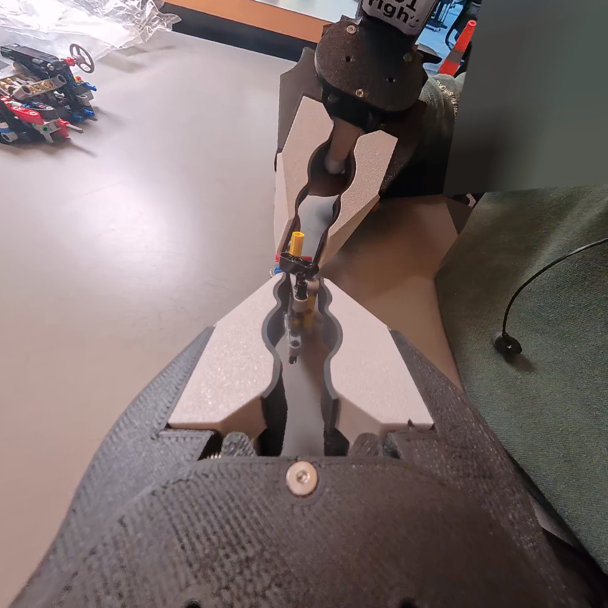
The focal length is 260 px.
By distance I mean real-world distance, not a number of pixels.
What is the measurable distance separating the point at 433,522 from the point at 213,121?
425mm

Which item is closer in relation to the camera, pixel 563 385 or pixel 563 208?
pixel 563 385

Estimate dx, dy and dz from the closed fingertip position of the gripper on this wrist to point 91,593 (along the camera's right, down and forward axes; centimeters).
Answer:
(-3.1, 5.7, -11.5)

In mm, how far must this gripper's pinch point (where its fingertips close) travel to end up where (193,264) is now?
108

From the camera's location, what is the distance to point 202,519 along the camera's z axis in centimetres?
4.5

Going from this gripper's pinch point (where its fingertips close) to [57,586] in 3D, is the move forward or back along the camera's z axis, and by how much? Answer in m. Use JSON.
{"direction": "back", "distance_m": 0.112}

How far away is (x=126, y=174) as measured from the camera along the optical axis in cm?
25.1

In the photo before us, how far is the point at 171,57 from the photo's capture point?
41.7 centimetres

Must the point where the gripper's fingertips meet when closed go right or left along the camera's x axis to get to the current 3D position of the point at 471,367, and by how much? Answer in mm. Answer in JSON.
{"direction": "right", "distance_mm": 123}

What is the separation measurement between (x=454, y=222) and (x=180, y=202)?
1.001 feet

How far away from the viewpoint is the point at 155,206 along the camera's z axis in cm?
23.5

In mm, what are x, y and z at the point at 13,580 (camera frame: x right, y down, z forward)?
(-121, 116, 106)

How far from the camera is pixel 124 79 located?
35.1 centimetres

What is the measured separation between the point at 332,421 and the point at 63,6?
0.601 m

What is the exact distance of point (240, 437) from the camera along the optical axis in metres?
0.060

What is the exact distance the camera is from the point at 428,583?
3.8 cm

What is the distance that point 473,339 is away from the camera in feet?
0.632

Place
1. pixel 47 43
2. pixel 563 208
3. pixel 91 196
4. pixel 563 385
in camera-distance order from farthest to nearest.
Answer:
1. pixel 47 43
2. pixel 91 196
3. pixel 563 208
4. pixel 563 385

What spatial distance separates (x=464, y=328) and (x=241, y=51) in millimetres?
625

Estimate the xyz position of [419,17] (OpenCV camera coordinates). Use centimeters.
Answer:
(6.8, -16.9, 15.0)

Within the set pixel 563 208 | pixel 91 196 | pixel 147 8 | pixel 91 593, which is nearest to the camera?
pixel 91 593

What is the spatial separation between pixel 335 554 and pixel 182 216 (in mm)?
256

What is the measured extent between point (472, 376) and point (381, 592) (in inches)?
7.24

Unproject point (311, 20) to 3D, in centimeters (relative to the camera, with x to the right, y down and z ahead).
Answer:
(1.3, -51.1, 46.0)

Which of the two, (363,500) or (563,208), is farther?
(563,208)

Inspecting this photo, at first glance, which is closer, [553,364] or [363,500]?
[363,500]

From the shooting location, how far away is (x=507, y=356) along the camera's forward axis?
17.2 centimetres
